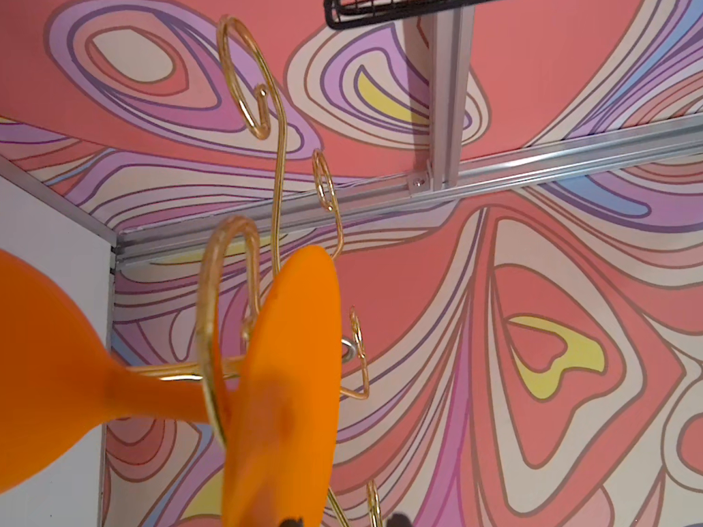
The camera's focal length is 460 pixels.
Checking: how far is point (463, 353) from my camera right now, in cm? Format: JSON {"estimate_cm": 54.2}
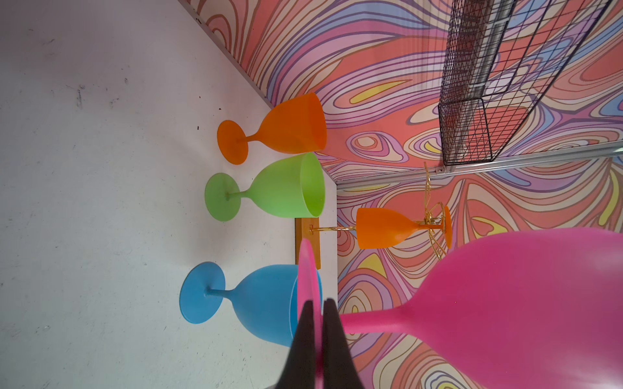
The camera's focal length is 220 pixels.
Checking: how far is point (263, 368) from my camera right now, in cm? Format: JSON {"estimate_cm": 40.8}
